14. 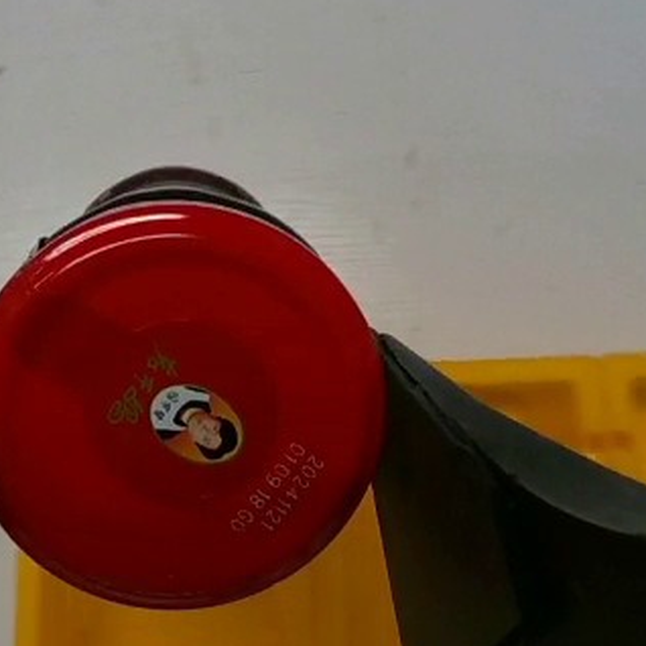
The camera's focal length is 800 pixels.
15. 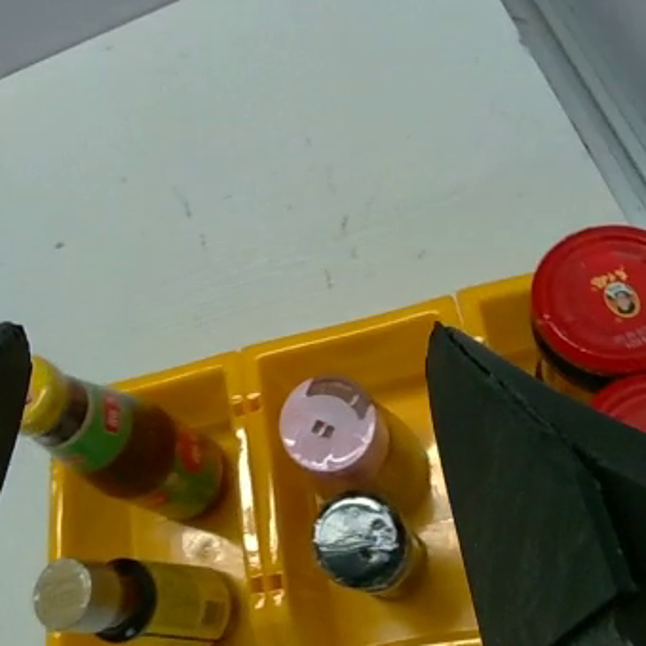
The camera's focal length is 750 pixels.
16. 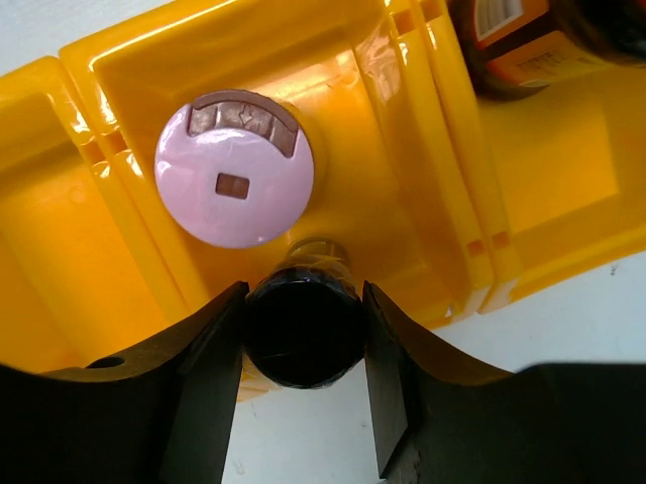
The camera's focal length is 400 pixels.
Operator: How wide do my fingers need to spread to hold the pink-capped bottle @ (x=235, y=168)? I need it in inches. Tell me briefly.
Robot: Maybe 1.8 in.
